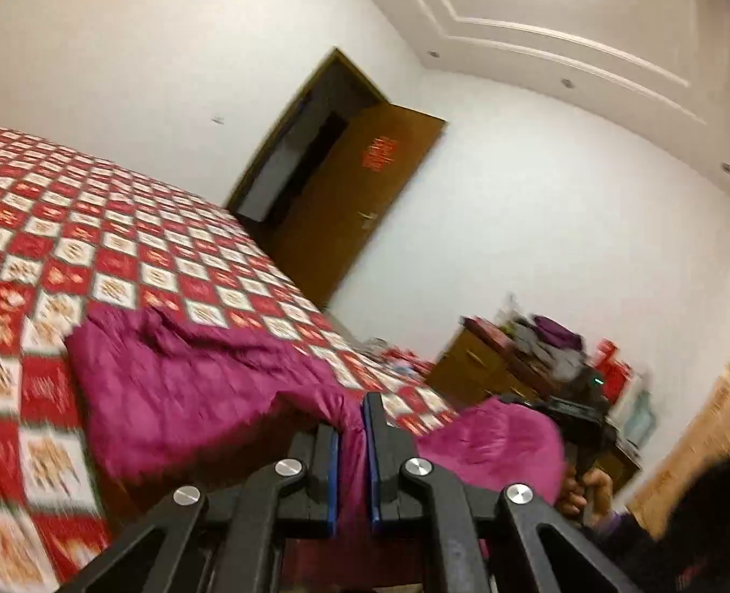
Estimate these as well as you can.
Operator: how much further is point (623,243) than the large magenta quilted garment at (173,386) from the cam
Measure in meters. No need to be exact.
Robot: 1.2 m.
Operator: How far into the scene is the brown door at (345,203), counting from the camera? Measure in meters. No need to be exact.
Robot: 2.7 m.
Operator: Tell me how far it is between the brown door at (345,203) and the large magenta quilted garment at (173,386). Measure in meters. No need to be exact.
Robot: 2.5 m.
